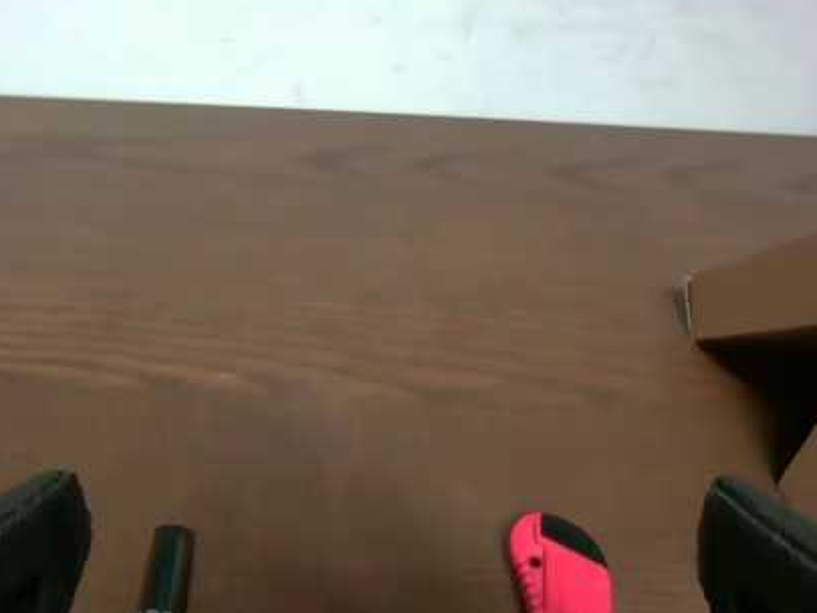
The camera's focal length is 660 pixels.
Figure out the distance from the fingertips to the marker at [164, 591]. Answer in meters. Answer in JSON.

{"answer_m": 0.171}

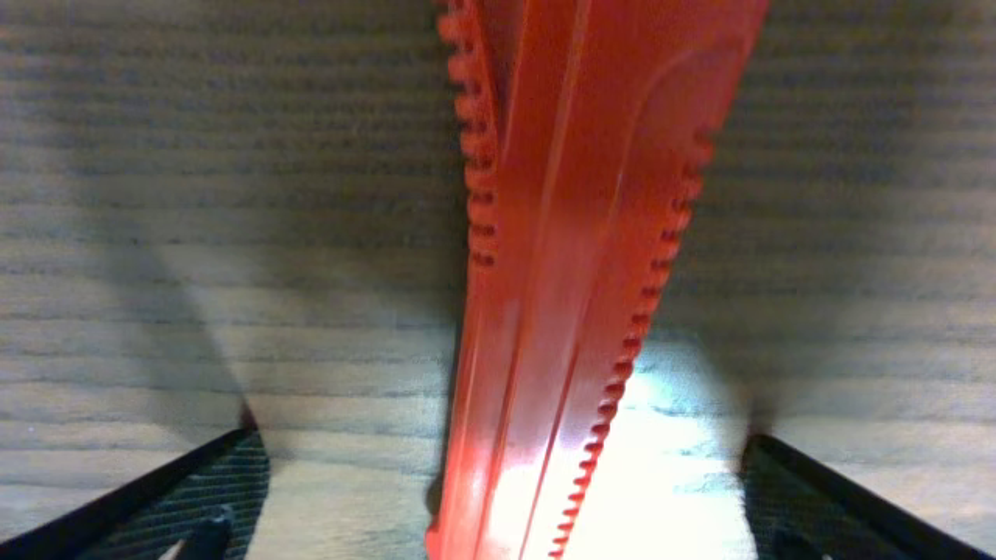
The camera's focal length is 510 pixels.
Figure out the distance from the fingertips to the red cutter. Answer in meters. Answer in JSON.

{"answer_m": 0.069}

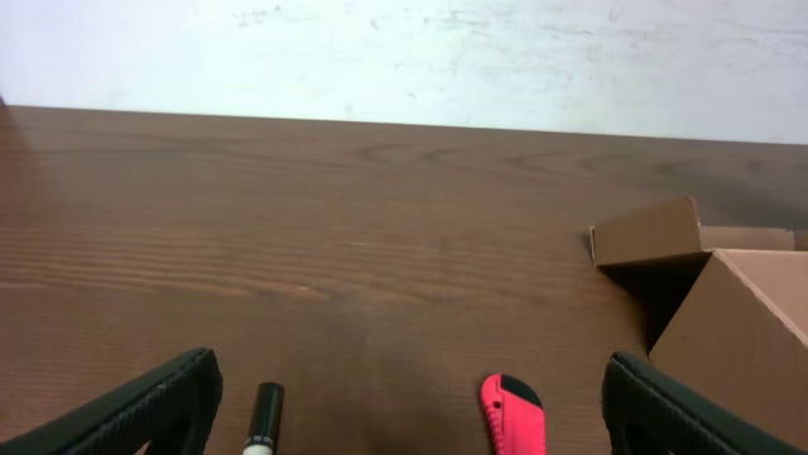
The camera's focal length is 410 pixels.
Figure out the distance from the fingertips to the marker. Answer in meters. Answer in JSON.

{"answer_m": 0.172}

